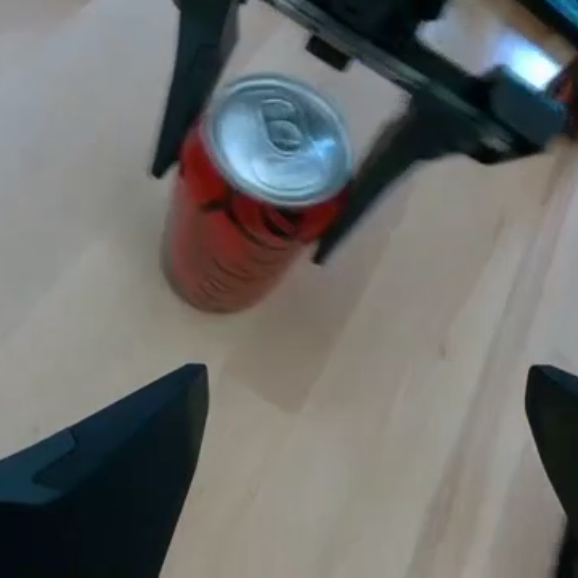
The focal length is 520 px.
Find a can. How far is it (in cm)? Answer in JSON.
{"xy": [265, 161], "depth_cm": 18.5}
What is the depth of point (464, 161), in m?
0.39
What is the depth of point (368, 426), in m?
0.30
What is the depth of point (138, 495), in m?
0.08
